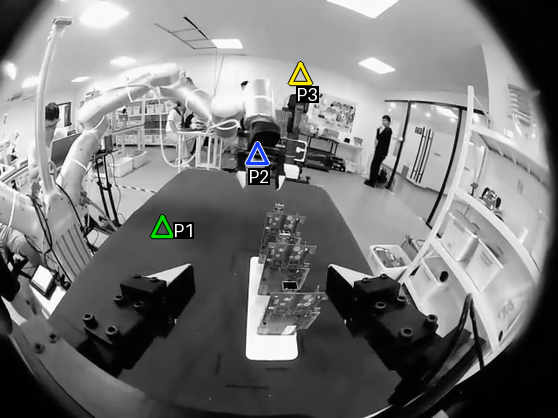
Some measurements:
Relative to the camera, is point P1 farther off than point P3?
Nope
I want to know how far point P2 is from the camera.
0.485 m
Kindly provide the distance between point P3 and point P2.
4.433 m
